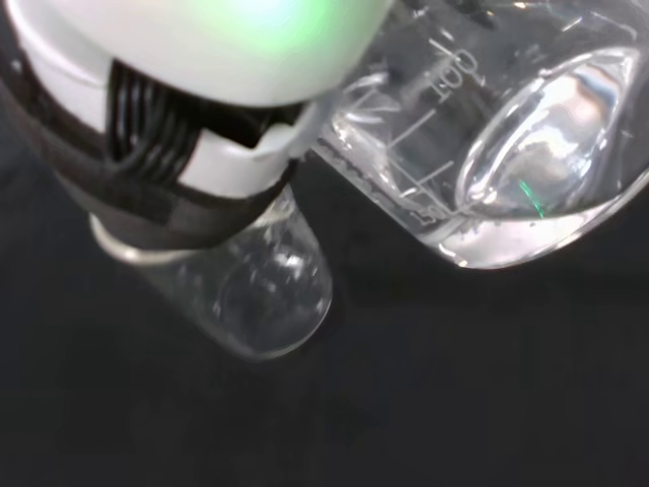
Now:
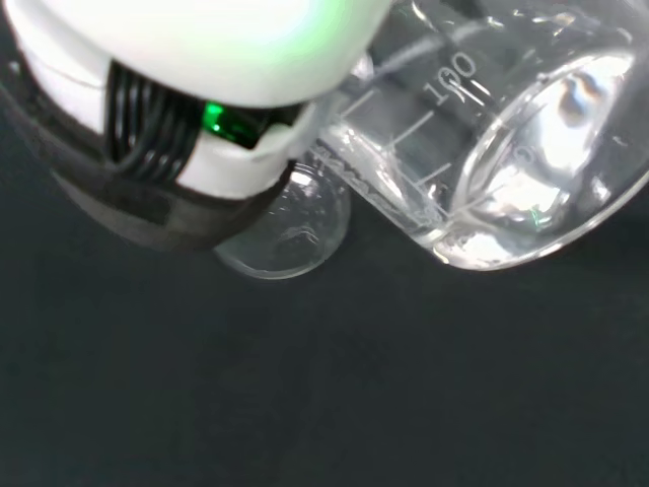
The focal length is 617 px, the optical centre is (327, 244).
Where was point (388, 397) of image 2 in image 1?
[374, 466]
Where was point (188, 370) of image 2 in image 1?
[192, 453]
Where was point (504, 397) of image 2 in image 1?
[483, 458]
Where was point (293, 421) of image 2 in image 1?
out of view
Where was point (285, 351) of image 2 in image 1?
[278, 428]
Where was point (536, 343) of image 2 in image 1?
[511, 403]
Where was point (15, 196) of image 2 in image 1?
[43, 303]
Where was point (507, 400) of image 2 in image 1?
[486, 461]
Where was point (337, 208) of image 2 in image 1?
[321, 288]
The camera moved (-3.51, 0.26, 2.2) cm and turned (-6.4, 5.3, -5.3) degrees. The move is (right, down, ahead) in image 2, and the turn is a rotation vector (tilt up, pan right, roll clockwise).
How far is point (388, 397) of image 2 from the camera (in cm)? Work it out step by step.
Match in image 1: (374, 466)
Lens distortion: small
Corrected for the turn = (374, 466) rotated by (6.4, -5.3, 5.3) degrees = (299, 391)
Shift in x = 299 - 388 = -89 px
Pixels from centre = 299 - 327 = -28 px
Depth = (focal length × move right - pixels from centre × move ahead) / shift = (617 × (-3.51) - (-28) × 2.2) / (-89) = (-2165.67 - (-61.6)) / (-89) = -2104.07 / (-89) = 23.6 cm
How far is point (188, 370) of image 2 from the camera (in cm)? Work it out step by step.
Match in image 1: (192, 453)
Lens distortion: small
Corrected for the turn = (192, 453) rotated by (6.4, -5.3, 5.3) degrees = (120, 367)
Shift in x = 120 - 188 = -68 px
Pixels from centre = 120 - 327 = -207 px
Depth = (focal length × move right - pixels from centre × move ahead) / shift = (617 × (-3.51) - (-207) × 2.2) / (-68) = (-2165.67 - (-455.4)) / (-68) = -1710.27 / (-68) = 25.2 cm
